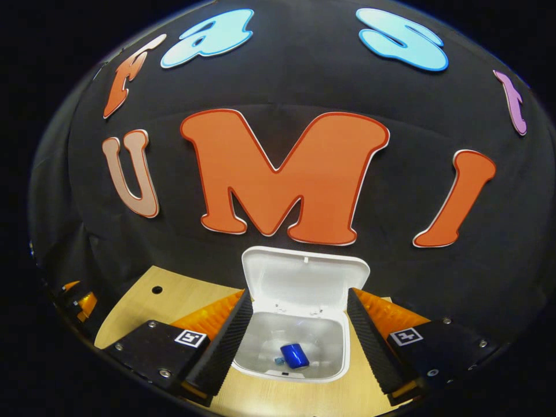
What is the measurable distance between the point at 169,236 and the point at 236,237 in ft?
0.723

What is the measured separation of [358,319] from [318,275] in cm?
15.8

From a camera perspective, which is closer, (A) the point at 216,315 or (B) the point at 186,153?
(A) the point at 216,315

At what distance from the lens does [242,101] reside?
0.242m

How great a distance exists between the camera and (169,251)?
51.2 centimetres

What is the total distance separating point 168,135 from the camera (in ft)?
0.936

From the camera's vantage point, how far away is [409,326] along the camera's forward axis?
0.205 ft

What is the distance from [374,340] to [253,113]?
0.321 metres

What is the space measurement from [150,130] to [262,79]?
0.248 m

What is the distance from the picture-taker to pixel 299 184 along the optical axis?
1.003ft

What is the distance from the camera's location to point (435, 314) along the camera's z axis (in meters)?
0.398

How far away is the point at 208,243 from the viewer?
0.440 meters

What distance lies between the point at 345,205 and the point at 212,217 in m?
0.267

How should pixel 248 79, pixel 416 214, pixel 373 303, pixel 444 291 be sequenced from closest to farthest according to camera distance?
pixel 373 303, pixel 248 79, pixel 416 214, pixel 444 291

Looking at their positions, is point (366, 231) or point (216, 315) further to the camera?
point (366, 231)

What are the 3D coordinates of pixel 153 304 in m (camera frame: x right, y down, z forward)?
(-0.480, 0.394, 0.488)

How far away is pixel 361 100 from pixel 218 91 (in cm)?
22.6

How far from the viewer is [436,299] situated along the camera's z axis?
41.2 cm

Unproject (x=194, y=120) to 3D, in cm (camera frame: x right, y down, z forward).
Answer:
(-14.8, -17.1, 26.3)

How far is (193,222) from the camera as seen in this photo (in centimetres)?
40.4

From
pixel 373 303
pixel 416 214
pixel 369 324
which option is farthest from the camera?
pixel 416 214

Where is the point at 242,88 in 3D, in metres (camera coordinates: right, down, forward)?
(-0.061, -0.212, 0.231)
